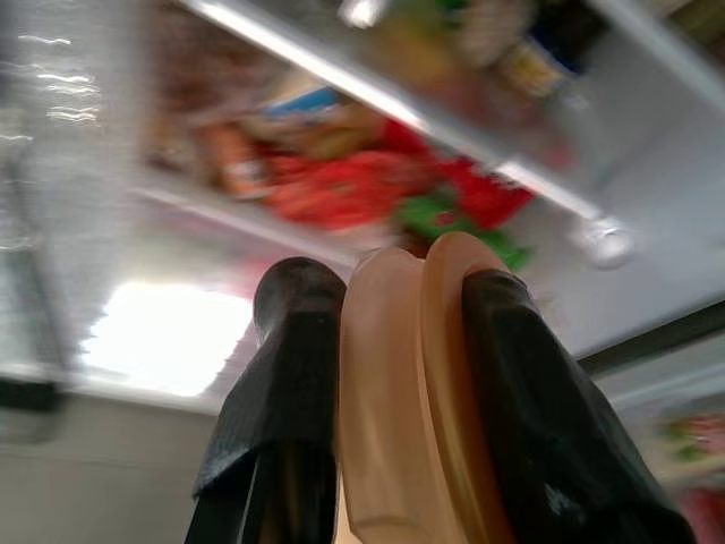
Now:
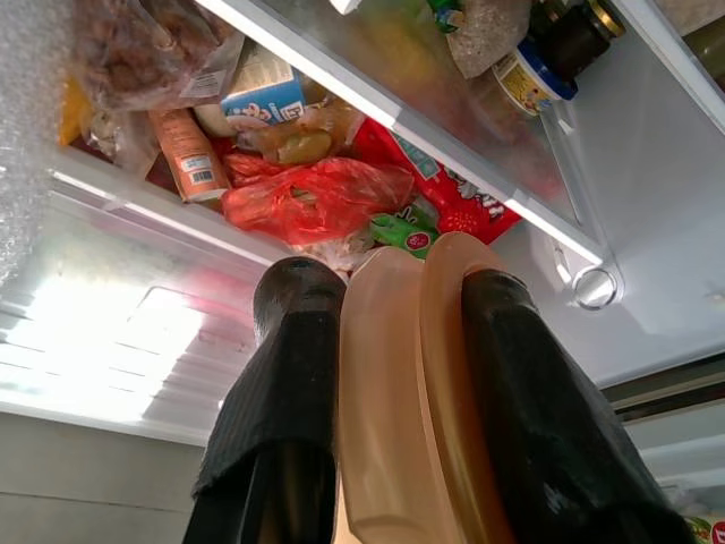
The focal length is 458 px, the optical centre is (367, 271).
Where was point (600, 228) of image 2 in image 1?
[609, 195]
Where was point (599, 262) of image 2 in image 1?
[610, 226]
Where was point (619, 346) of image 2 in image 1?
[630, 297]
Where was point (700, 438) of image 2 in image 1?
[705, 366]
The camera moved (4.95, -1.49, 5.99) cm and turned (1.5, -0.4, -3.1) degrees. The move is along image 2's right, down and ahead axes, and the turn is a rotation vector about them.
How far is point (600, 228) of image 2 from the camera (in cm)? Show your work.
Match in image 1: (609, 195)
Lens distortion: small
Without the rotation = (609, 195) rotated by (-1.5, 0.4, 3.1) degrees = (616, 220)
Shift in x = 616 − 600 = 16 px
Pixels from centre = 616 − 367 = 249 px
Depth = (focal length × move right − pixels from centre × move ahead) / shift = (458 × 4.95 − 249 × 5.99) / 16 = (2267.1 − 1491.51) / 16 = 775.59 / 16 = 48.5 cm
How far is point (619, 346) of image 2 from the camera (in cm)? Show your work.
Match in image 1: (630, 297)
Lens distortion: small
Without the rotation = (630, 297) rotated by (-1.5, 0.4, 3.1) degrees = (633, 324)
Shift in y = 324 − 346 = -22 px
Pixels from centre = 324 − 271 = 53 px
Depth = (focal length × move down − pixels from centre × move ahead) / shift = (458 × (-1.49) − 53 × 5.99) / (-22) = (-682.42 − 317.47) / (-22) = -999.89 / (-22) = 45.4 cm
